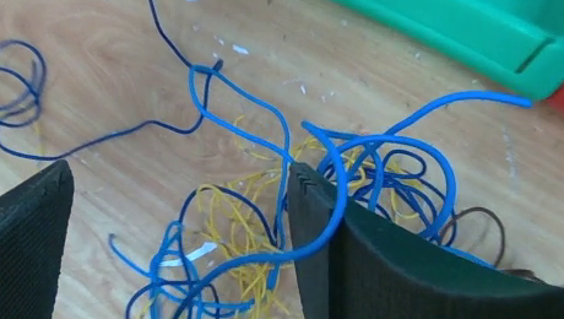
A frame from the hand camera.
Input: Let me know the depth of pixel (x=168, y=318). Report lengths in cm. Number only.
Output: 26.1
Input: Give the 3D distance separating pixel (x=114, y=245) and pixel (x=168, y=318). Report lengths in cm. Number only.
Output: 4.4
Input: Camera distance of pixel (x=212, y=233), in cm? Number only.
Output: 26.4
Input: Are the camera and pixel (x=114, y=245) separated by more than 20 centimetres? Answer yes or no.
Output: Yes.
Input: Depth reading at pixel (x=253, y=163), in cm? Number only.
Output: 26.7
